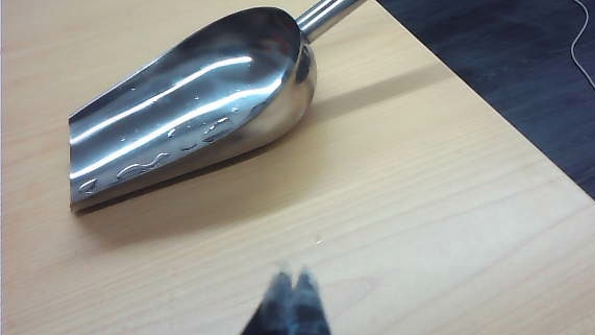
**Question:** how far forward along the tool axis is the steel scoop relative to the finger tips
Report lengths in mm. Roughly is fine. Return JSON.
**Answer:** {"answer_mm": 209}

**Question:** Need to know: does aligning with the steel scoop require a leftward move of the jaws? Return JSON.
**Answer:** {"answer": true}

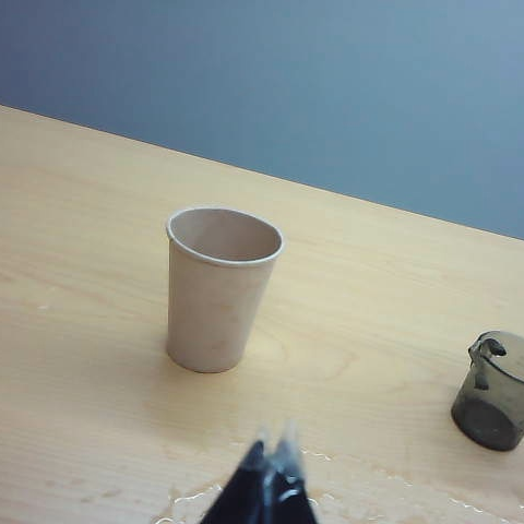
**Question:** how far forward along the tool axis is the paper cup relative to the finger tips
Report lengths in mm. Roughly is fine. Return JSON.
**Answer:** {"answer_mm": 244}

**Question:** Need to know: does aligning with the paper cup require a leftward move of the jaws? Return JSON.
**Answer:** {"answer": true}

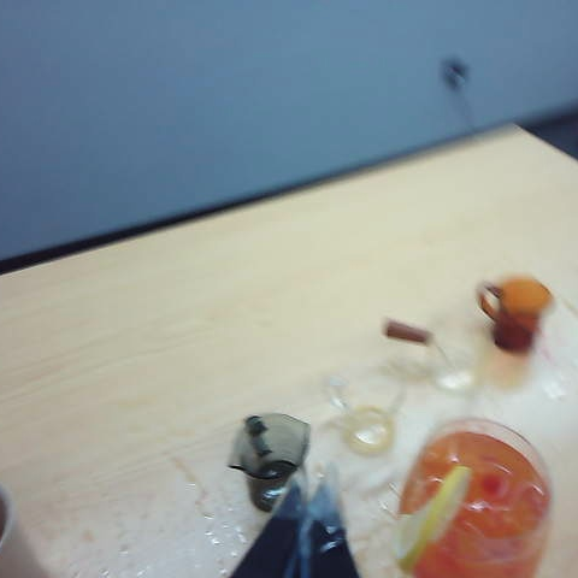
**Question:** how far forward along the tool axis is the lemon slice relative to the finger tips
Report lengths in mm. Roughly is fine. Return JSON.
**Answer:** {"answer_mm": 103}

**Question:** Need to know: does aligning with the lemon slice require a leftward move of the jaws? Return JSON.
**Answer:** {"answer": false}

